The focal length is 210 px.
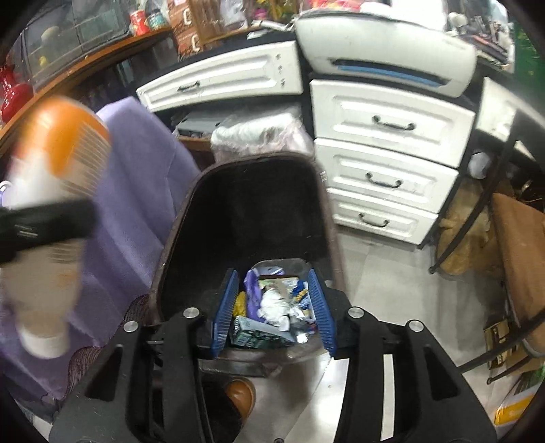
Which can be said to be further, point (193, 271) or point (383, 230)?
point (383, 230)

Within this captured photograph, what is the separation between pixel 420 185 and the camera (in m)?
0.49

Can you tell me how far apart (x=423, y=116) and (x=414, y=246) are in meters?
0.56

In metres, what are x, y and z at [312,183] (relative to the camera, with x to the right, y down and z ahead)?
(0.059, -0.055, 0.306)

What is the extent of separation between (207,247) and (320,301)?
0.28 meters

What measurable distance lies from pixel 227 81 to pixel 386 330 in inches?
26.57

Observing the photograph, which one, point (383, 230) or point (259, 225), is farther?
point (383, 230)

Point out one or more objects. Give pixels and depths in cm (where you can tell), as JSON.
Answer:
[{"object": "open dark trash bin", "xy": [245, 211], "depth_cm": 42.1}, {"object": "small carton", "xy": [259, 332]}, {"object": "printer", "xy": [385, 58], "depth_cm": 28.4}, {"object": "crumpled white tissue", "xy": [274, 305]}]

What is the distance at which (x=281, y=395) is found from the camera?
495 mm

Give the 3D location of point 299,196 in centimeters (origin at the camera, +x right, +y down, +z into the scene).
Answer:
(4.6, -4.3, 36.8)

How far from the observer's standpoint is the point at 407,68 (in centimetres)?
28.2

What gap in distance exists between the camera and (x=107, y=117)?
0.625 feet

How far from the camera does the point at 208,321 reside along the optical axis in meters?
0.08

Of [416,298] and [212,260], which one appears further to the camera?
[416,298]

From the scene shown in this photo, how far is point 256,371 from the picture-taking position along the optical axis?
0.478 feet

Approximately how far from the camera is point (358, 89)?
15.43 inches

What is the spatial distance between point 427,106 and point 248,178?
1.459 feet

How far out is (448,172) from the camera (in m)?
0.41
